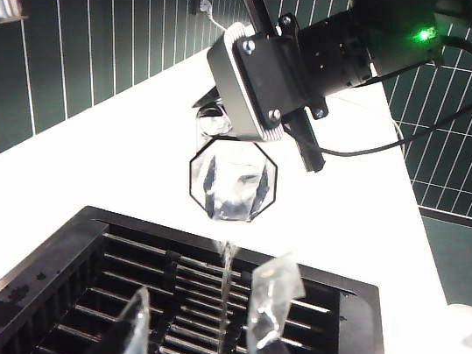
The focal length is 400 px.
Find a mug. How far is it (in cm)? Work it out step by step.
Location: (234, 180)
Edge pixels: (189, 178), (275, 182)
Size in pixels = sqrt((275 - 189)^2 + (182 - 178)^2) = 86 px
Physical size: about 7.4 cm
Depth = focal length * physical size / size in pixels = 400 * 7.4 / 86 = 34.4 cm
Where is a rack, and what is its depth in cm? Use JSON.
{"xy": [167, 304], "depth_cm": 49.9}
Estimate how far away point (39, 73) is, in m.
0.58
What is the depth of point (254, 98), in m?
0.24
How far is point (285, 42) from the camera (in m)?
0.28
